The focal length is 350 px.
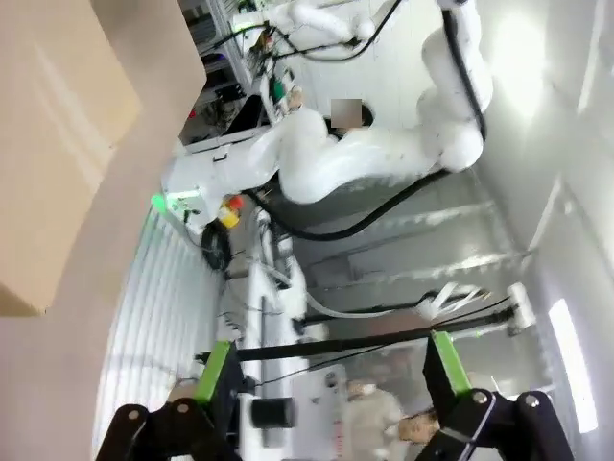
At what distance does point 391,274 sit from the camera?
2.815 meters

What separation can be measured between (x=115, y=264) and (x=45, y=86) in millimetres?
255

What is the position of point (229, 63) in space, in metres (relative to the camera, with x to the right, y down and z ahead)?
(-0.406, -0.905, 1.653)

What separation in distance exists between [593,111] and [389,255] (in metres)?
1.977

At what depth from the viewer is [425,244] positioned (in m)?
2.914

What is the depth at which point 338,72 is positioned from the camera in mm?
2800

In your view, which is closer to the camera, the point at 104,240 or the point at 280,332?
the point at 104,240

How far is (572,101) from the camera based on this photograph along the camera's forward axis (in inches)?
58.67

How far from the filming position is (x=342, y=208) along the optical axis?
10.743 ft

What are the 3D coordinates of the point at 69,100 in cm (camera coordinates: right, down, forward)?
(-19.6, -11.2, 22.5)

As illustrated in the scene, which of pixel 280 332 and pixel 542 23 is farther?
pixel 542 23

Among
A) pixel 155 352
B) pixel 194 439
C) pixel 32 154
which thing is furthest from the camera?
pixel 155 352

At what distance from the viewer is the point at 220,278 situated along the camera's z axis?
99.0 centimetres

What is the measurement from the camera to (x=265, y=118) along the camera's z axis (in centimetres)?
199.5

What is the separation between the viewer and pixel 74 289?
0.319 meters

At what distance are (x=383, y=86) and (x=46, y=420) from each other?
324.8 cm

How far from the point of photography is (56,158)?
0.211m

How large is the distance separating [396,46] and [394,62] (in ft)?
0.523

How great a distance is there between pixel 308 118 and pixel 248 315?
543mm

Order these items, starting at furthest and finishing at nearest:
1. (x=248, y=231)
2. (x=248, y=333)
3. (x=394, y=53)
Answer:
(x=394, y=53)
(x=248, y=231)
(x=248, y=333)

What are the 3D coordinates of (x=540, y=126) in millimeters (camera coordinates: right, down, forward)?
(1609, -752, 1932)

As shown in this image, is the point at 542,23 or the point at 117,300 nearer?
the point at 117,300

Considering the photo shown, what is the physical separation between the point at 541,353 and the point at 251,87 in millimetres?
2667
